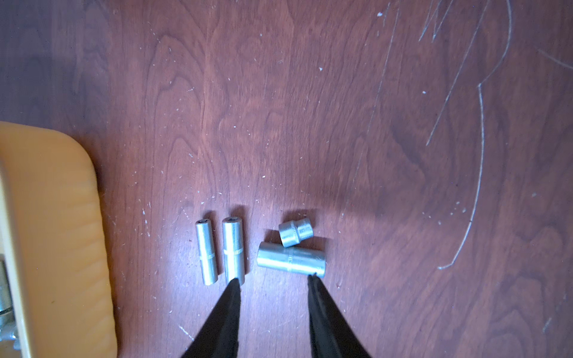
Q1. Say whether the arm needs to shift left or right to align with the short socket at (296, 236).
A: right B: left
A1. A

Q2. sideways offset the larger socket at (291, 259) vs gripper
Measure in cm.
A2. right 0.8 cm

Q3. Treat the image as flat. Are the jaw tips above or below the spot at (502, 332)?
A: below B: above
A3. B

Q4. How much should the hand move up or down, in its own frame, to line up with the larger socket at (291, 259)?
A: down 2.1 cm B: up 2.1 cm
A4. A

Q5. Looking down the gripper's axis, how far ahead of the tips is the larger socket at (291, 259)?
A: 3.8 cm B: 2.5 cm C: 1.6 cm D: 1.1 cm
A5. A

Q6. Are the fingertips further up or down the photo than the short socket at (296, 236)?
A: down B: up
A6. A

